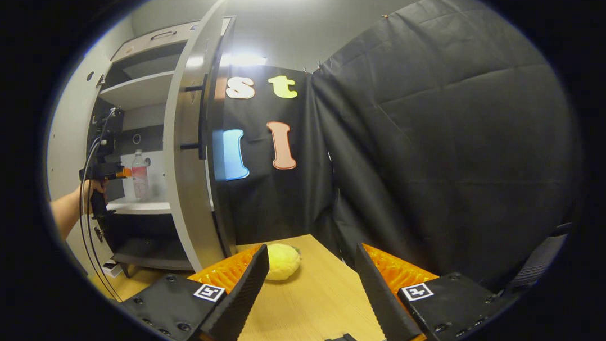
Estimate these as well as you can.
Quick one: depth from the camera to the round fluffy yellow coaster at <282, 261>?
21.1 inches.
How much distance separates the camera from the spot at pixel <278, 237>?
37.3 inches.
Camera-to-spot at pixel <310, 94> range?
49.8 inches.
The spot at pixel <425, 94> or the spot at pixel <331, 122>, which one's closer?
The spot at pixel <425, 94>.
